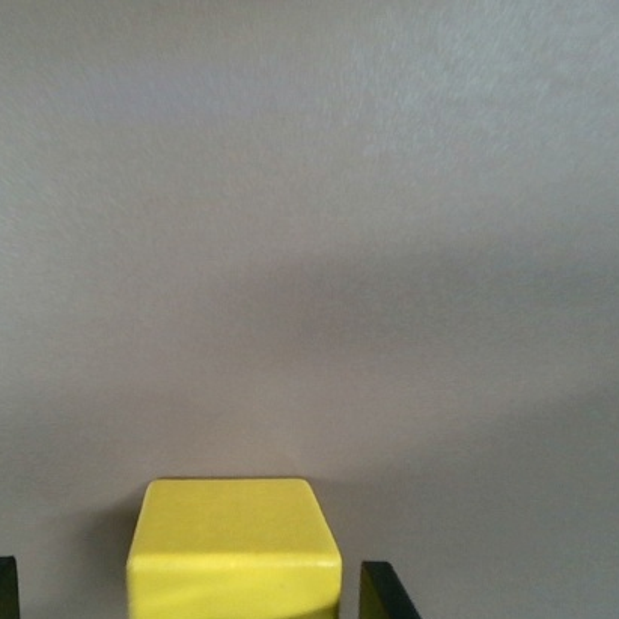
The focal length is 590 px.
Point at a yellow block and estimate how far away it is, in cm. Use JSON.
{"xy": [234, 558], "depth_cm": 13.7}
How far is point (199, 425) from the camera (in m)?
0.178
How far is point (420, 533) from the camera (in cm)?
18.9
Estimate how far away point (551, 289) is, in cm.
17.5
